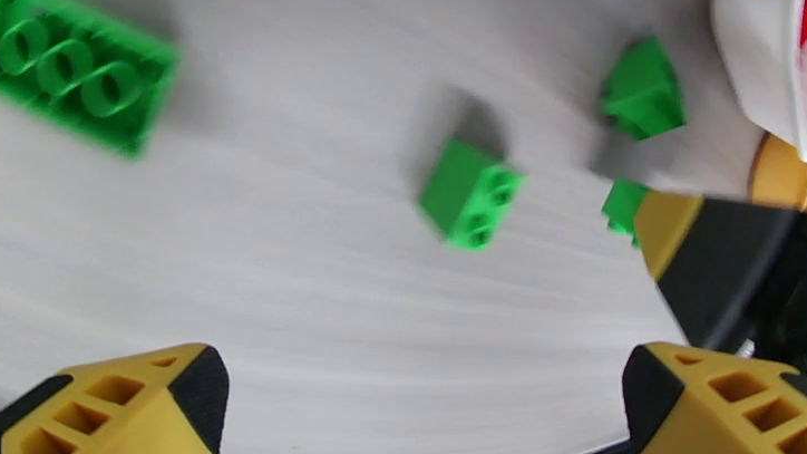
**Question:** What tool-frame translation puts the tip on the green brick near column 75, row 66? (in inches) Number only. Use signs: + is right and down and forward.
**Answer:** [-4, -2, +2]

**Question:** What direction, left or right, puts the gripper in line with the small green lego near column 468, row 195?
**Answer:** right

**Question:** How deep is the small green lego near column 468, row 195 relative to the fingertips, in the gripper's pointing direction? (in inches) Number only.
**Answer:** 3

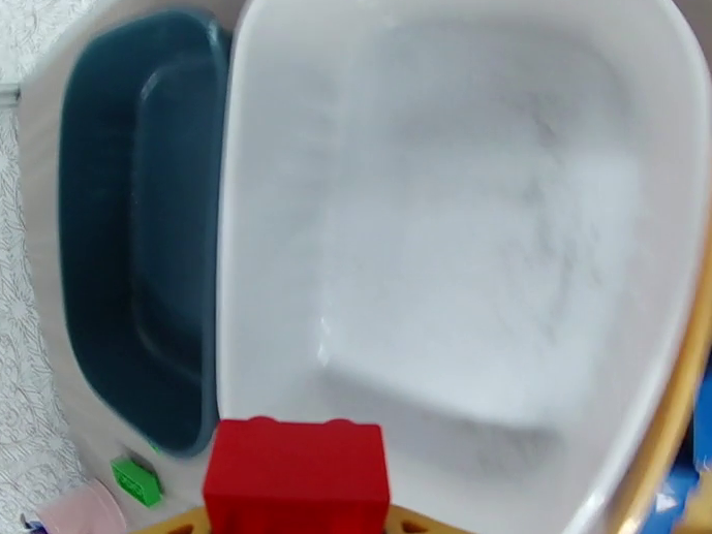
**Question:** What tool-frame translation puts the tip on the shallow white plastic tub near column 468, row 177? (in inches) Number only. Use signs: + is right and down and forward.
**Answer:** [+3, -2, +4]

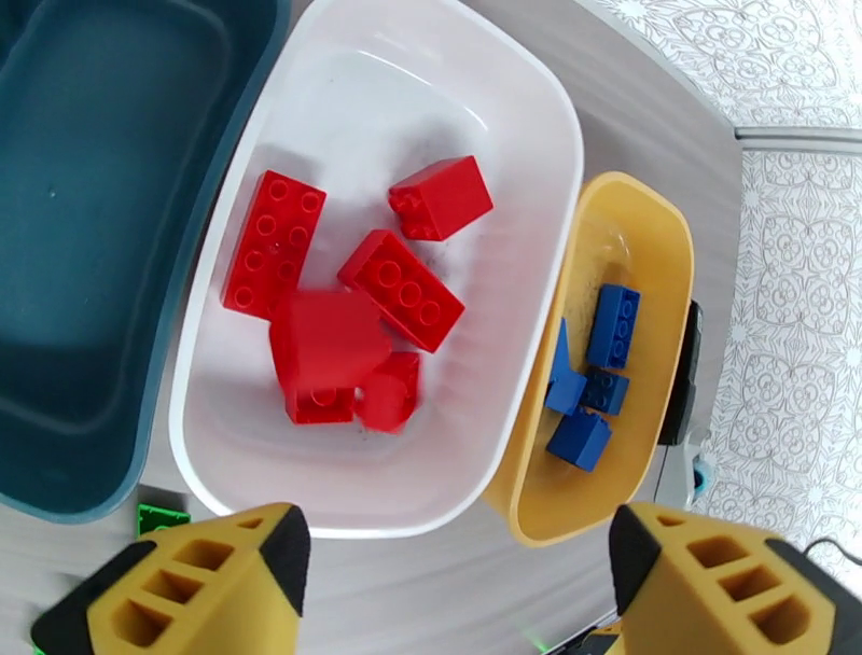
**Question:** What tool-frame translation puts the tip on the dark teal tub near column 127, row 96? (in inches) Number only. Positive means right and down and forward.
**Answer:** [-6, -4, +5]

